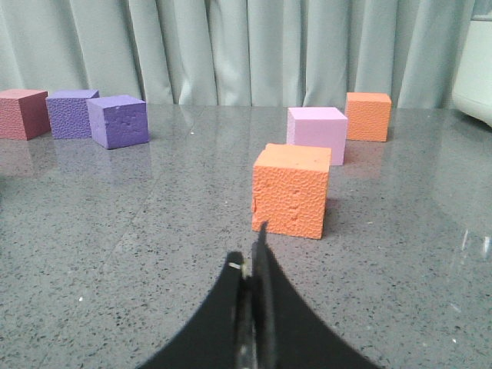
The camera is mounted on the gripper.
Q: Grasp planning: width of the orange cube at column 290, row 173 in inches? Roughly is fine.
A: 2
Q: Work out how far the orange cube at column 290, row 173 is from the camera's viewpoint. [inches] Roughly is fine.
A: 12
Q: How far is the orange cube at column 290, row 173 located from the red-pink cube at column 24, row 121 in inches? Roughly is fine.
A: 17
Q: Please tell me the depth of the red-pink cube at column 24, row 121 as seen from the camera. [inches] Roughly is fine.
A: 21
